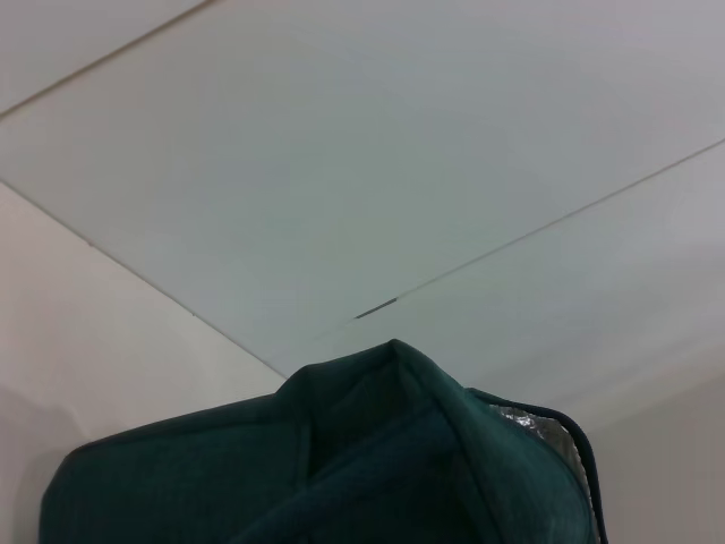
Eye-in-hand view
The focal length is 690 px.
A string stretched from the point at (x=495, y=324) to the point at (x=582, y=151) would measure 29.8 cm.
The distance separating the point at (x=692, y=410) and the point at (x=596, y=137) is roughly 131.7 cm.
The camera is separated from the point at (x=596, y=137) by 55.8 cm.
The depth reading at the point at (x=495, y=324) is 81.9 cm.
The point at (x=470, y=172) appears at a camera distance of 53.7 cm.
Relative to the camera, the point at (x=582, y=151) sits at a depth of 56.9 cm.
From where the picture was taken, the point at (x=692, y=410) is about 164.6 cm away.
